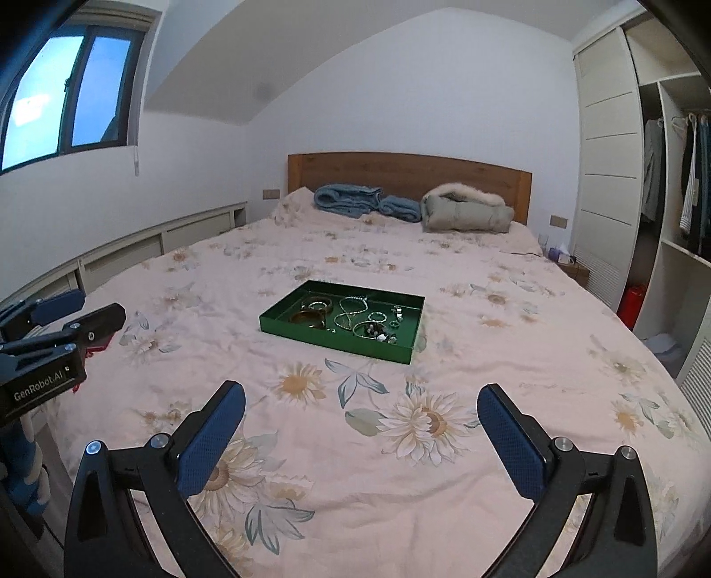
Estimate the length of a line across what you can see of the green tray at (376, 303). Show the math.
Real size ~ 31.0 cm
Opposite edges: (275, 303), (417, 331)
Apparent size = sqrt((417 - 275)**2 + (331 - 303)**2) = 145 px
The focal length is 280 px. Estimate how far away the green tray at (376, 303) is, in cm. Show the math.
Distance from the camera = focal length * real size / apparent size = 280 * 31.0 / 145 = 59.9 cm
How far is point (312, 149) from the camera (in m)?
1.90
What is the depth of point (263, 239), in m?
1.24
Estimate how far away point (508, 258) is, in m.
1.12
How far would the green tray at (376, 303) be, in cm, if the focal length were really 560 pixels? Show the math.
Distance from the camera = focal length * real size / apparent size = 560 * 31.0 / 145 = 119.7 cm
